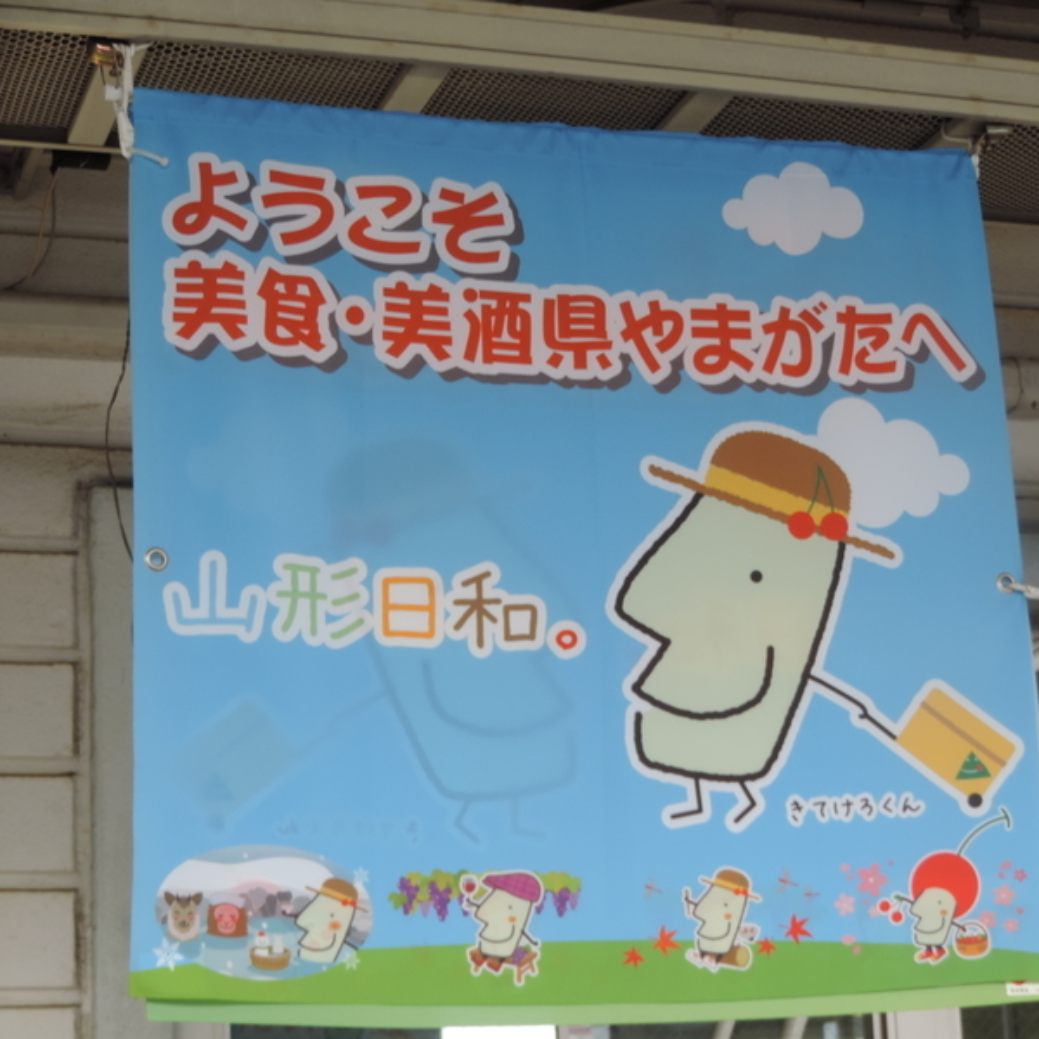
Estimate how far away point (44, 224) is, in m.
5.369
